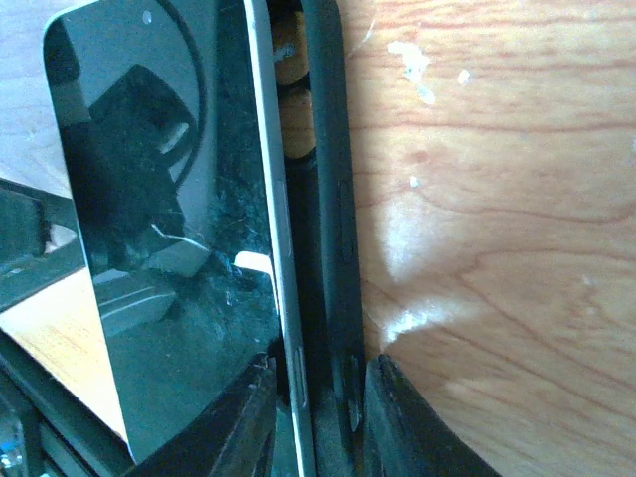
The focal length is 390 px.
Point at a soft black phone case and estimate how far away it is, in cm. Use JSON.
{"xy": [319, 178], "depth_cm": 8.4}
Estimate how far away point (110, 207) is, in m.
0.111
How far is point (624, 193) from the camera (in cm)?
6.3
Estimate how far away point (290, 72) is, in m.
0.092
